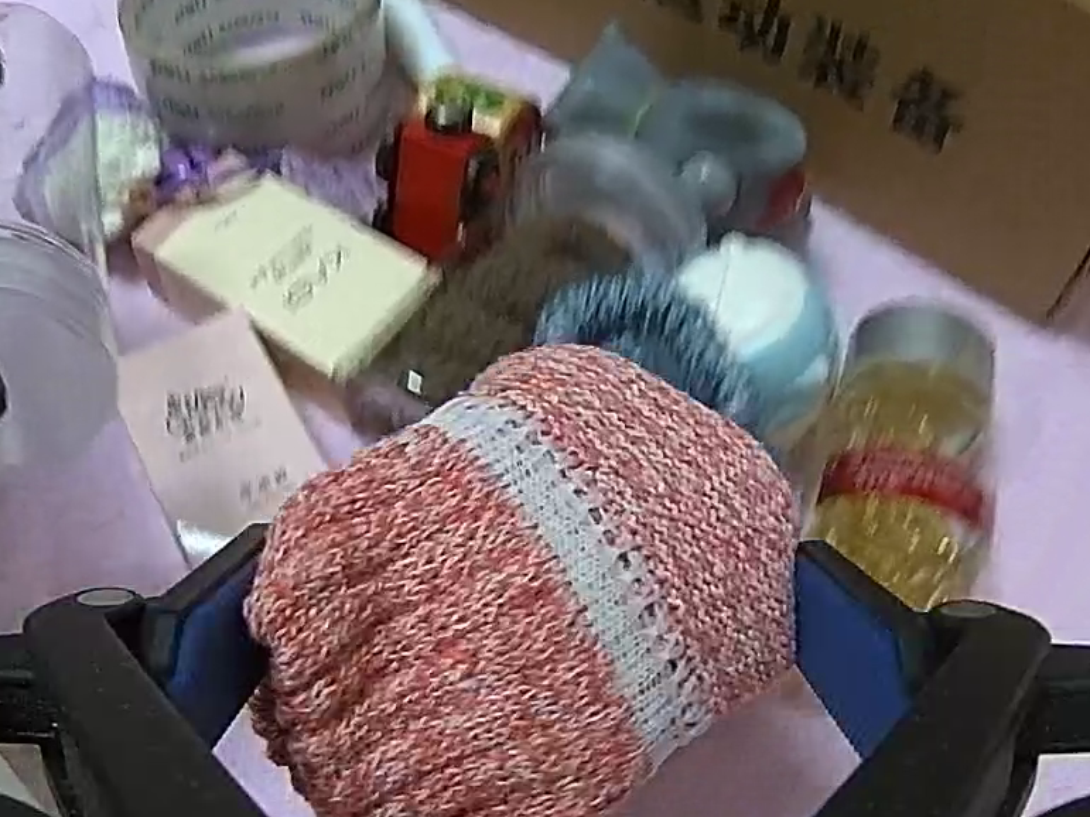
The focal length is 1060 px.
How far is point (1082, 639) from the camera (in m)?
0.234
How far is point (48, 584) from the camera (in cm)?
23.2
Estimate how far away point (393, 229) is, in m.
0.285
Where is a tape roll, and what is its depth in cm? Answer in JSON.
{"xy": [235, 68], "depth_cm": 28.5}
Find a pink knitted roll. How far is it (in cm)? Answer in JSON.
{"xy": [533, 591], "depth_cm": 12.3}
